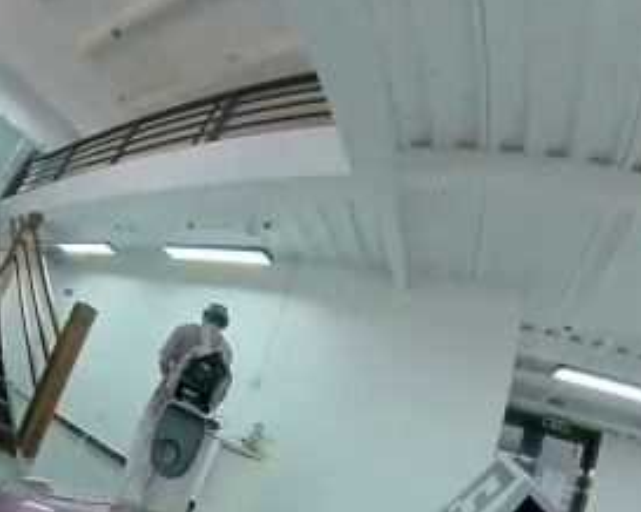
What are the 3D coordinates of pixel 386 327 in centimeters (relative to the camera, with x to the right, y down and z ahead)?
(54.5, 56.2, 296.1)

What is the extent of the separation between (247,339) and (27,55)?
6.358 meters

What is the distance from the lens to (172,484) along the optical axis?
189.7 cm

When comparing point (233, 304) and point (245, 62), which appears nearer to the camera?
point (233, 304)

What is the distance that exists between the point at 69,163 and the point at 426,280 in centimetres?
457.7

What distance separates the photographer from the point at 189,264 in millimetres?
3906

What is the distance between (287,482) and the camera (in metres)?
2.381

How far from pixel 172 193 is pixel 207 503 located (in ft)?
7.497

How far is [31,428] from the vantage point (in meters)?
1.699

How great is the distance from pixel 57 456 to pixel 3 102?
700.8cm

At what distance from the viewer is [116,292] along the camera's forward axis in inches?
157.54

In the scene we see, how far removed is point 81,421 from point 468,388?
391.3 centimetres

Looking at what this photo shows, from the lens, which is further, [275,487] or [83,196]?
[83,196]

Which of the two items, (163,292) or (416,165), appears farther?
(163,292)

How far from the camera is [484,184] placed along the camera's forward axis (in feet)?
6.535

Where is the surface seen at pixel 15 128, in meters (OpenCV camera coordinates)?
(-6.057, -3.245, 5.846)

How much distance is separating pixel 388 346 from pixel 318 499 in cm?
130.6

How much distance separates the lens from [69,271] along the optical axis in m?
4.588

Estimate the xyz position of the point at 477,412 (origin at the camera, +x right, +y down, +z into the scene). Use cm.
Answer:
(118.5, 103.4, 244.7)

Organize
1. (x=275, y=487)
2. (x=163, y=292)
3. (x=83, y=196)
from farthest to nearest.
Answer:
(x=163, y=292) → (x=83, y=196) → (x=275, y=487)

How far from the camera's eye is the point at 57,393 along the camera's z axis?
1.924 m

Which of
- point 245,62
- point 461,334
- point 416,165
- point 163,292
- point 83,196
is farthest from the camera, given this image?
point 245,62

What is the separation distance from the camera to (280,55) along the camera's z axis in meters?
5.678
